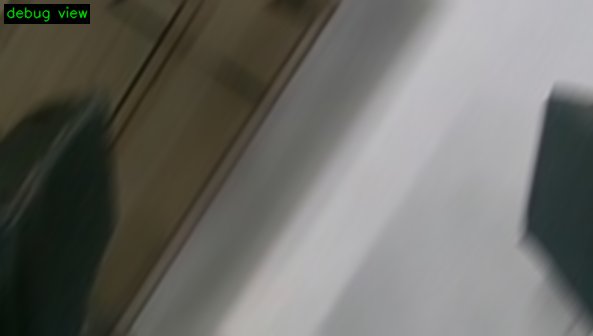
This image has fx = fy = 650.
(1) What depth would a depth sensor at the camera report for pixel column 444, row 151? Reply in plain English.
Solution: Around 13.2 cm.
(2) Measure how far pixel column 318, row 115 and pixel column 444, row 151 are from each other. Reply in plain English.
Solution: Straight line: 3.3 cm.
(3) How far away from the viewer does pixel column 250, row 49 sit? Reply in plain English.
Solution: Pixel column 250, row 49 sits about 14.7 cm away.
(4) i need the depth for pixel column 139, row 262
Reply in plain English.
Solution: 16.0 cm or so.
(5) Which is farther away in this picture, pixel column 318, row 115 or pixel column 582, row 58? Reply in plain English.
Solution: Pixel column 318, row 115 is deeper.
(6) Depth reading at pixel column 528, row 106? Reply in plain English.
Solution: Maybe 12.6 cm.
